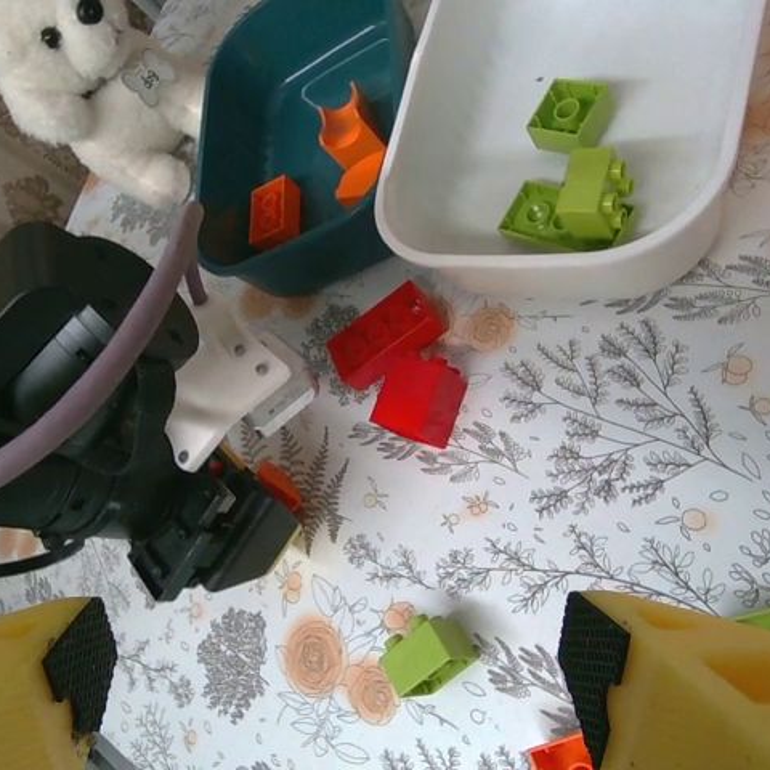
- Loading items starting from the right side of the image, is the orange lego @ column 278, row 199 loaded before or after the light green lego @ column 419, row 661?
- After.
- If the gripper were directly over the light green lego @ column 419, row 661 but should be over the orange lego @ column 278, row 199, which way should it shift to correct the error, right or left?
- Left.
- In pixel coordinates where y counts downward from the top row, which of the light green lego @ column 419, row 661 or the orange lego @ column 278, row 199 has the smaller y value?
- The orange lego.
